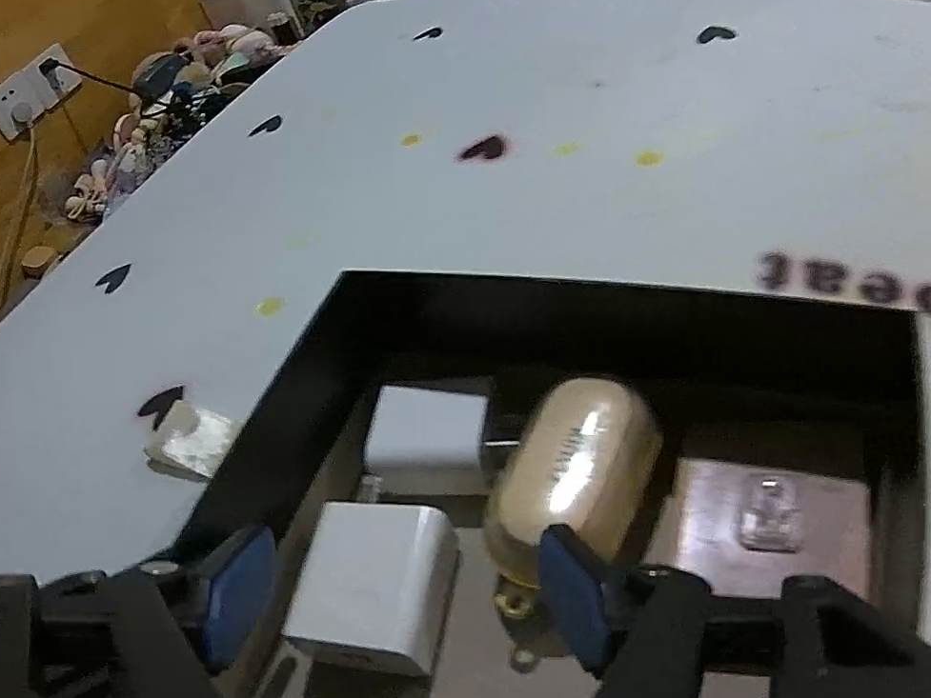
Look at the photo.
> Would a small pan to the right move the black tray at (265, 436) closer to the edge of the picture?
yes
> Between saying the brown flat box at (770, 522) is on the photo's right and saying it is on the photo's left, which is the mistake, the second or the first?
the second
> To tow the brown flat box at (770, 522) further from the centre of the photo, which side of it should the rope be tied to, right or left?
right
